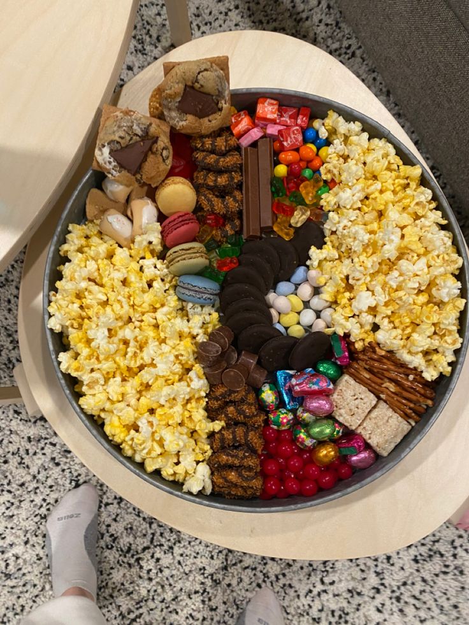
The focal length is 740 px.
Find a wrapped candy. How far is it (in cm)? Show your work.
Location: (310, 385)
Edge pixels: (290, 383), (333, 386)
Apparent size = sqrt((333 - 290)^2 + (386 - 383)^2) = 43 px
True size ≈ 4.9 cm
Depth = focal length * true size / apparent size = 740 * 4.9 / 43 = 84.3 cm
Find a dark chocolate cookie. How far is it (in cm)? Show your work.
Location: (248, 308)
Edge pixels: (227, 308), (268, 309)
Apparent size = sqrt((268 - 227)^2 + (309 - 308)^2) = 41 px
True size ≈ 4.8 cm
Depth = focal length * true size / apparent size = 740 * 4.8 / 41 = 86.6 cm
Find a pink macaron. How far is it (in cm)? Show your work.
Location: (179, 229)
Edge pixels: (163, 238), (196, 219)
Apparent size = sqrt((196 - 163)^2 + (238 - 219)^2) = 38 px
True size ≈ 4.4 cm
Depth = focal length * true size / apparent size = 740 * 4.4 / 38 = 85.7 cm
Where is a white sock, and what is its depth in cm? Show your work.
Location: (74, 541)
Edge pixels: (70, 587), (80, 486)
Apparent size = sqrt((80 - 70)^2 + (587 - 486)^2) = 101 px
True size ≈ 15.0 cm
Depth = focal length * true size / apparent size = 740 * 15.0 / 101 = 109.9 cm
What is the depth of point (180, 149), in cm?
88.9
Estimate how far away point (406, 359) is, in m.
0.845
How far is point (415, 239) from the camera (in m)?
0.839
